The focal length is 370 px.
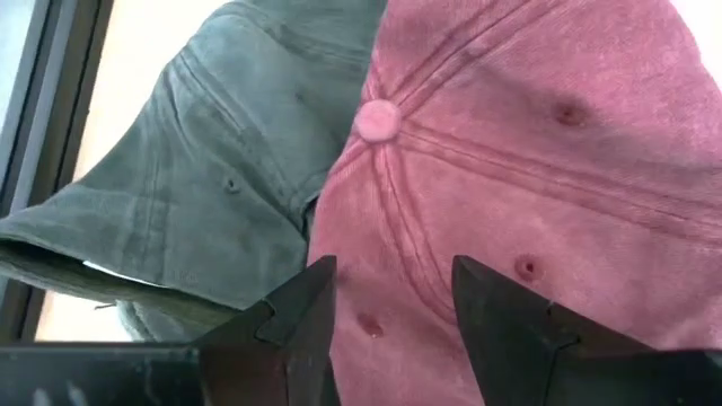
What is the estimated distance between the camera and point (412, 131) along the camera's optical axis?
12.8 centimetres

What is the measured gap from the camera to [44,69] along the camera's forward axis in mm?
170

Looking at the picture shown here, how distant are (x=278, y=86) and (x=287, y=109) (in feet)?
0.038

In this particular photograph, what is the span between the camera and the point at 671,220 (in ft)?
0.353

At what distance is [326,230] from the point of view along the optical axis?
0.407 feet

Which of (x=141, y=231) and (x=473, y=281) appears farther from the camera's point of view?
(x=141, y=231)

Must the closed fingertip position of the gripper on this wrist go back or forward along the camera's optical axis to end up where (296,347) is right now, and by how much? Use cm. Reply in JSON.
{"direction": "back", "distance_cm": 4.8}

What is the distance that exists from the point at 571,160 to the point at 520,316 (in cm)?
6.9

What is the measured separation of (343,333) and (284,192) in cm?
6.6

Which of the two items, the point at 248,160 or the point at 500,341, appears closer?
the point at 500,341

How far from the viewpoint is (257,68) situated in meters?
0.158

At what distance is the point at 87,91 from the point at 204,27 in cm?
7.2

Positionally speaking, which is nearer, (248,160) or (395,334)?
(395,334)

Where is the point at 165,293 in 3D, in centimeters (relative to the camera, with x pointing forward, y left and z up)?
(12.5, 6.8, -3.0)

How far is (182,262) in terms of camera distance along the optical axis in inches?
5.29

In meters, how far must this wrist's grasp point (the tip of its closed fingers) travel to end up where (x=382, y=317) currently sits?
0.018

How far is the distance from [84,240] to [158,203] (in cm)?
3.3

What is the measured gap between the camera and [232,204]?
0.156m

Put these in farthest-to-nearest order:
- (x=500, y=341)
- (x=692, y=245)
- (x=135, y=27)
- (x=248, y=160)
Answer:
(x=135, y=27)
(x=248, y=160)
(x=692, y=245)
(x=500, y=341)

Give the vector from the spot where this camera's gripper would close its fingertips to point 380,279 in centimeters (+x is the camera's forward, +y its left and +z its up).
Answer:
(0.9, 0.5, -0.5)

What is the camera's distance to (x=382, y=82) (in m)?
0.131

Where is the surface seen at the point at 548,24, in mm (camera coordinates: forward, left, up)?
(107, -55, 54)

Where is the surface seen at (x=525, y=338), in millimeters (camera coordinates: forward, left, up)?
(67, -30, -25)

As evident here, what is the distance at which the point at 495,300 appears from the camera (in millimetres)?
78

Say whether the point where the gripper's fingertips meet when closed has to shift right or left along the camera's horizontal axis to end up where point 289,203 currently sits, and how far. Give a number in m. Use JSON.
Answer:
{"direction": "left", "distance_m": 0.042}

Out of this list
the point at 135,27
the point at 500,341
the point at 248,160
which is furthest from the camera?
the point at 135,27

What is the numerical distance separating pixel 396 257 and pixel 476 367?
0.042 meters
